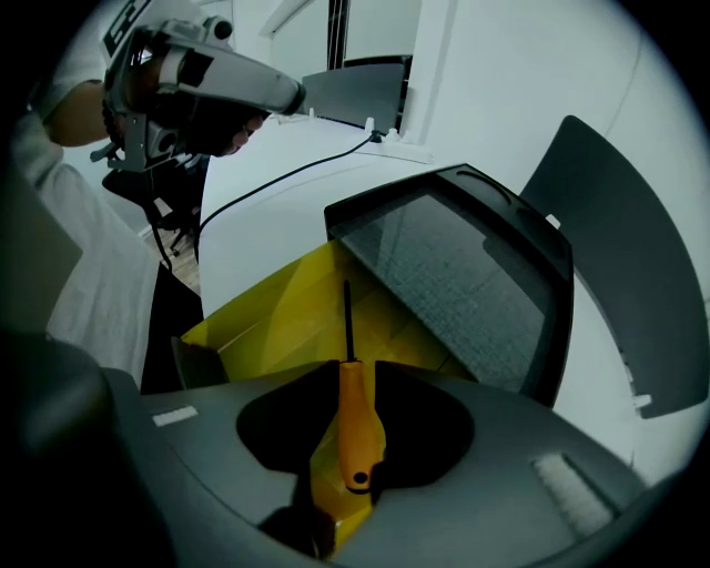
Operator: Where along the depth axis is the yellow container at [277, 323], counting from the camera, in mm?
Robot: around 146 millimetres
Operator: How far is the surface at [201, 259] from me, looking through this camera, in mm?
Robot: around 185 millimetres
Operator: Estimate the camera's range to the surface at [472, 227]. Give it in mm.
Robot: around 144 millimetres
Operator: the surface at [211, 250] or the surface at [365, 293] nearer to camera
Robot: the surface at [365, 293]
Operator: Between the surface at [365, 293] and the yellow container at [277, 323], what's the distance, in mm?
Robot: around 89 millimetres
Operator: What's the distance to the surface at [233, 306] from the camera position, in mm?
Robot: around 113 millimetres
